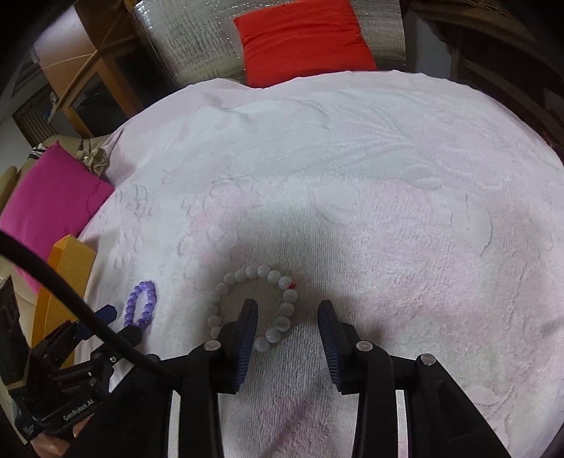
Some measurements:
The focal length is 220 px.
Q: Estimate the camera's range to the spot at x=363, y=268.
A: About 0.14 meters
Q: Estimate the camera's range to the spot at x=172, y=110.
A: About 0.41 meters
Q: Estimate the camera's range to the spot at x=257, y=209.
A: About 0.19 meters
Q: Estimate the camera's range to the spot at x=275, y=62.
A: About 0.47 meters
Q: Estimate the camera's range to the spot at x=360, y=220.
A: About 0.15 meters
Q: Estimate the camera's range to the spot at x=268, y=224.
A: About 0.18 meters
